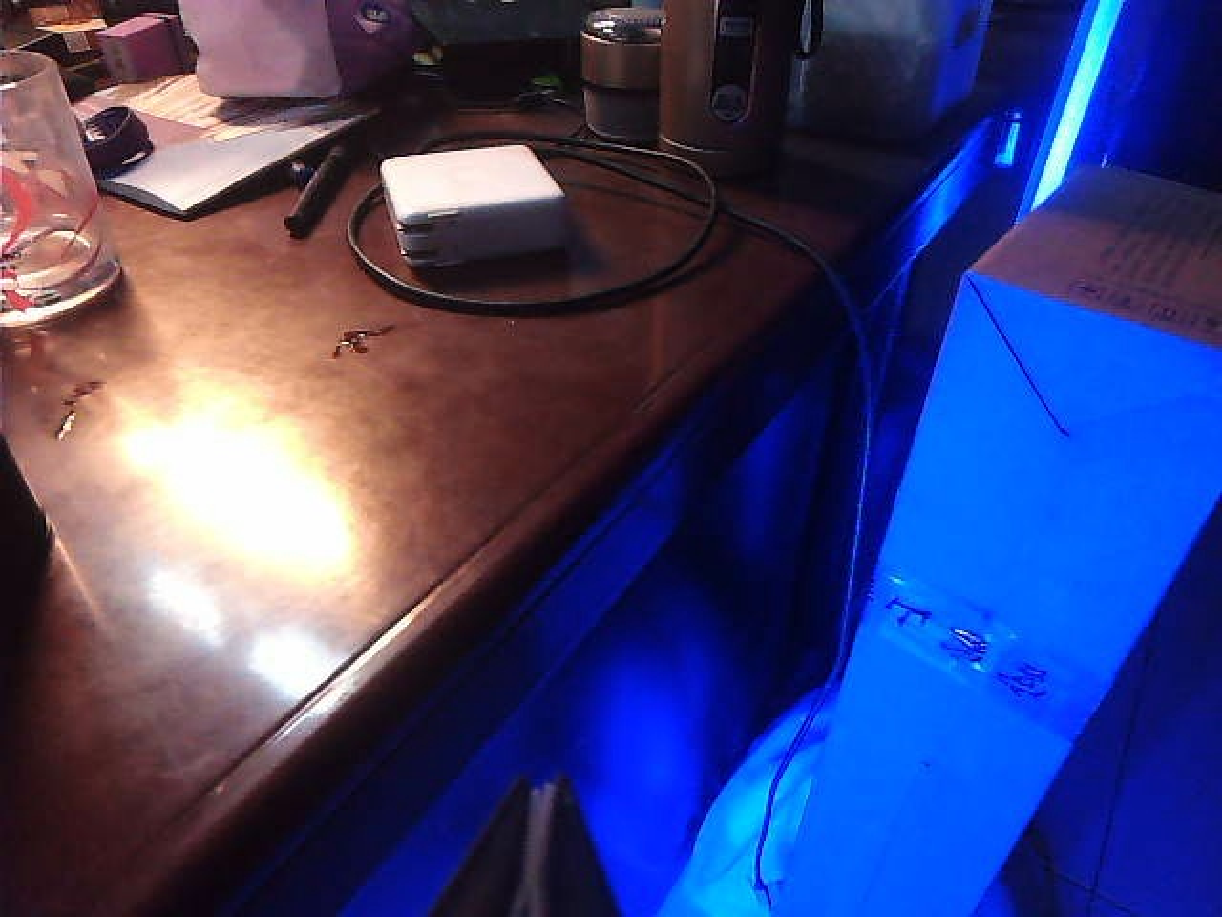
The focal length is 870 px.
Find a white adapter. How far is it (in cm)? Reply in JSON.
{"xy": [485, 201], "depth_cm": 39.9}
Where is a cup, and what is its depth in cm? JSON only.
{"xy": [58, 256], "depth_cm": 36.4}
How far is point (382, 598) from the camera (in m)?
0.25
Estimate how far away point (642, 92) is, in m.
0.52
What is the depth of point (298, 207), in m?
0.44
